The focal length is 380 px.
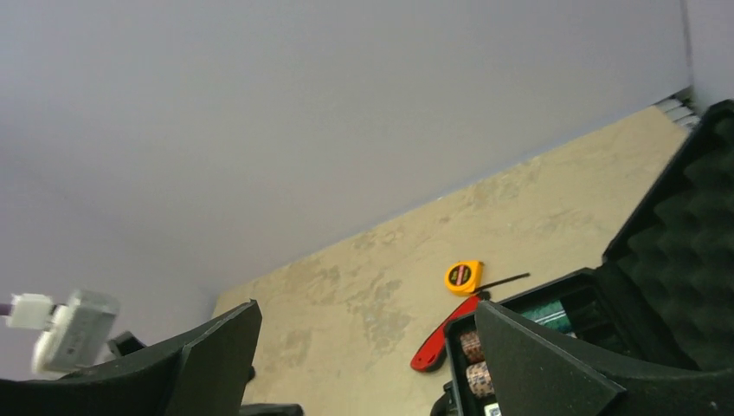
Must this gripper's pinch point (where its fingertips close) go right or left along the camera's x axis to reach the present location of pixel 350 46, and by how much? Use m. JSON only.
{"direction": "left", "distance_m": 0.037}

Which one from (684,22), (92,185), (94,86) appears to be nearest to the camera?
(684,22)

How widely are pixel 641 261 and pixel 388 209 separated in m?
0.508

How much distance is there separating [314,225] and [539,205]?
19.33 inches

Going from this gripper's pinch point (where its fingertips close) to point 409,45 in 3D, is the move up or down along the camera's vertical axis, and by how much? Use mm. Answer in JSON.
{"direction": "up", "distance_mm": 308}

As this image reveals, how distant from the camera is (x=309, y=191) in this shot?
819 mm

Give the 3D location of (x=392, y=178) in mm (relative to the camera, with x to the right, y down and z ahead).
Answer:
(39, -72, 784)

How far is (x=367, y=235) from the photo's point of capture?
856mm

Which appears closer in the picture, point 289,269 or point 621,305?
point 621,305

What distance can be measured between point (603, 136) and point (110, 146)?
95.4cm

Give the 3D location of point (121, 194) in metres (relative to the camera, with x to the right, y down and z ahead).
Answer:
(-0.578, -0.042, 0.852)

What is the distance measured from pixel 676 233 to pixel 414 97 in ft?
1.435

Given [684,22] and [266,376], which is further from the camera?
[266,376]

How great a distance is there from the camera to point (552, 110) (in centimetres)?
66.8

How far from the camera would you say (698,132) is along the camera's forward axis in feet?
1.108

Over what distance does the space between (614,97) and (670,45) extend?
102mm

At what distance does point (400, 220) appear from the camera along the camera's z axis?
824 millimetres

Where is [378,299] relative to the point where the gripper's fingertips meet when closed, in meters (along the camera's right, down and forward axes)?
(0.011, 0.127, 0.560)

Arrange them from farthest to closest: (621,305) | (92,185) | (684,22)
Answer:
1. (92,185)
2. (684,22)
3. (621,305)

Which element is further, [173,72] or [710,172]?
[173,72]

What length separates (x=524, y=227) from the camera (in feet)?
2.044

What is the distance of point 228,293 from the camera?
1055 mm

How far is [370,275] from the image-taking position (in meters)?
0.763

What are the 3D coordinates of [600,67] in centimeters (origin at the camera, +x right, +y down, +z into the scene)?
(37.5, -24.1, 61.6)

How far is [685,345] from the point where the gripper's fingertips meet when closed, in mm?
379

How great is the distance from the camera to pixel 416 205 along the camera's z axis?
825mm

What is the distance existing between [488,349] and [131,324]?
988 mm
